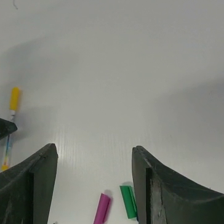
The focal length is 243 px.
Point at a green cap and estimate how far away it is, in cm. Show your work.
Pixel: (128, 201)
Edge pixels: (125, 184), (134, 218)
Apparent span = sqrt((134 - 125)^2 + (218 - 184)^2) = 35 px
Real span ≈ 4.2 cm
Distance = focal length * real span / apparent span = 243 * 4.2 / 35 = 29.2 cm
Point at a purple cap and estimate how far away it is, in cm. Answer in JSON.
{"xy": [101, 209], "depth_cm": 30.8}
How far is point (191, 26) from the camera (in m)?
0.360
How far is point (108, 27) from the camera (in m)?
0.407
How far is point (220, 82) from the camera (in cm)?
32.1
